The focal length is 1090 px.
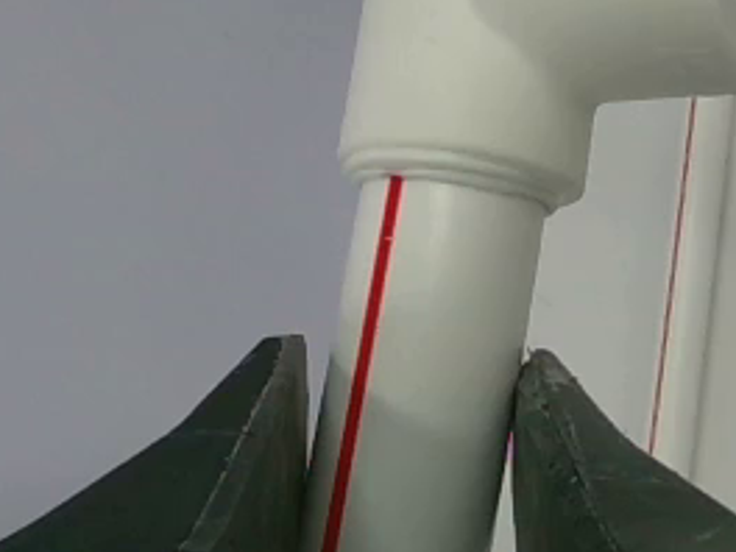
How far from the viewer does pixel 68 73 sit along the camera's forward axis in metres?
0.54

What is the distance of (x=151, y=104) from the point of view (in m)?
0.57

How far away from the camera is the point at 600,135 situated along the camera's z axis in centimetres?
61.4

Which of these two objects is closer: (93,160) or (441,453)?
(441,453)

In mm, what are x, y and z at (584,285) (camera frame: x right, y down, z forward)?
(119, 5, 600)

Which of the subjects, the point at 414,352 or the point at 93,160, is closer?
the point at 414,352

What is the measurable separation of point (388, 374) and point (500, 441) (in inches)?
0.68

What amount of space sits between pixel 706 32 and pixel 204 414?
0.227ft

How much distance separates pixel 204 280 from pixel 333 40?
156 mm

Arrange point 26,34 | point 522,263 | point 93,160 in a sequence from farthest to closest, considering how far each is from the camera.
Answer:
point 93,160 → point 26,34 → point 522,263

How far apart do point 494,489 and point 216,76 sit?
1.572 feet

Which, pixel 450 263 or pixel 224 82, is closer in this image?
pixel 450 263

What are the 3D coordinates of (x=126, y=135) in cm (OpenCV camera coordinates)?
(-12.6, -7.4, 57.1)

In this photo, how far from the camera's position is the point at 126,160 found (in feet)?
1.89

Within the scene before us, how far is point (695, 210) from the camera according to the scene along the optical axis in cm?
54.3

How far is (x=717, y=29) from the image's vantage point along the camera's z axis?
119 millimetres

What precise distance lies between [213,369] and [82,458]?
90 mm

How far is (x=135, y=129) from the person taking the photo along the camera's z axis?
1.878 feet

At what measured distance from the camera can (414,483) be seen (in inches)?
5.28

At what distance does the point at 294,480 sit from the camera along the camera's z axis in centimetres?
10.5

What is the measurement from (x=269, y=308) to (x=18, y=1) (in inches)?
9.26

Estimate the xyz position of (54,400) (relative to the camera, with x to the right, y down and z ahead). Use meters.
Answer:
(-0.171, 0.067, 0.600)

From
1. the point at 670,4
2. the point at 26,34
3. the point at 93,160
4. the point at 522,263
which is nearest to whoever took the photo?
the point at 670,4
